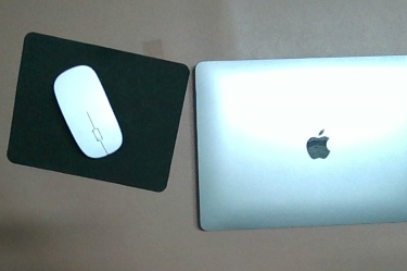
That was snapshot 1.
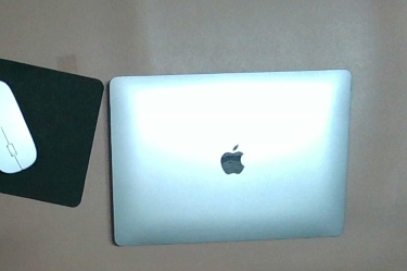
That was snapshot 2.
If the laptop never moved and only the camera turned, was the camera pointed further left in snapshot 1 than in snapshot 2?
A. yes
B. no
A
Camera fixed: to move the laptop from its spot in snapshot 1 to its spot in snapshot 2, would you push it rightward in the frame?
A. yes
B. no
B
